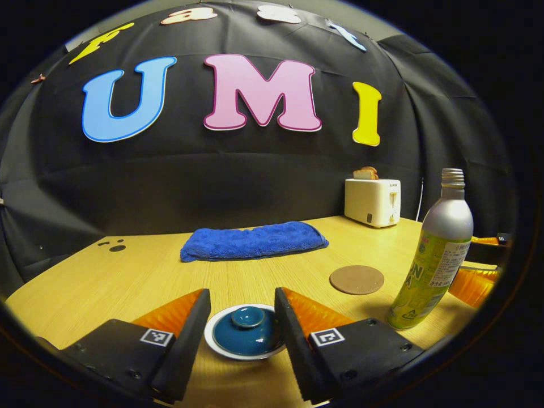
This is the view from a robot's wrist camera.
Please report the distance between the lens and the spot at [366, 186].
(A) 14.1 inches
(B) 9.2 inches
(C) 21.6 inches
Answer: C
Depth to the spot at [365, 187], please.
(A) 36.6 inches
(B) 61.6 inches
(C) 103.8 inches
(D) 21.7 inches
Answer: D
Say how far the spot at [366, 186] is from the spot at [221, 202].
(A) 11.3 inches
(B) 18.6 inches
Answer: B
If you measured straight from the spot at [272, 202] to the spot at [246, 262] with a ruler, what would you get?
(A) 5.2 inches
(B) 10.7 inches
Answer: B
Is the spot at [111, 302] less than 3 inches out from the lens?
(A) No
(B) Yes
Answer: A
